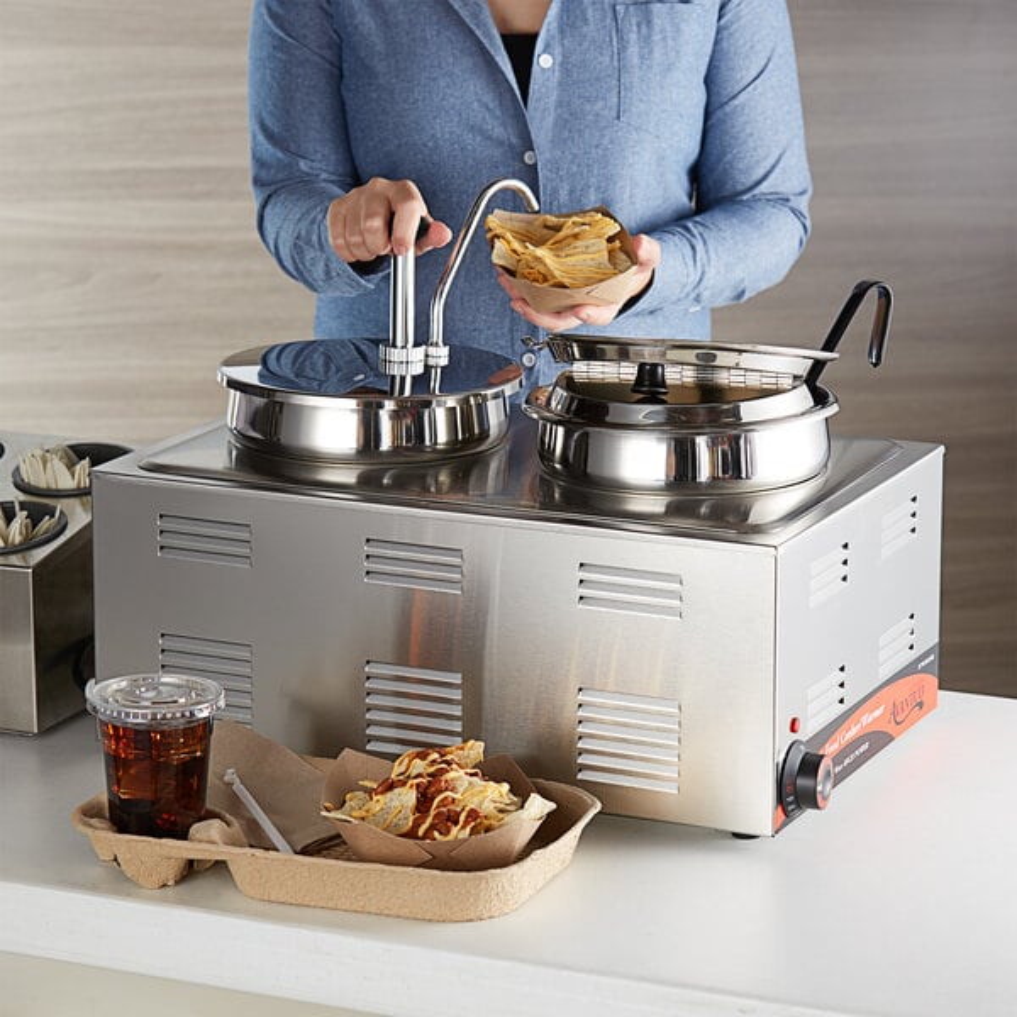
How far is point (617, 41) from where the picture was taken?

I'd say 275.3 cm.

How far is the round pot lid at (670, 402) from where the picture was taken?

I'd say 211.9 cm.

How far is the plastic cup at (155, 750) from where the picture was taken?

I'd say 191.4 cm.

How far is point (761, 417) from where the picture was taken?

I'd say 205.3 cm.

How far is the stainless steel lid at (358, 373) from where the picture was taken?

I'd say 220.1 cm.

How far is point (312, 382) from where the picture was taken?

I'd say 216.7 cm.

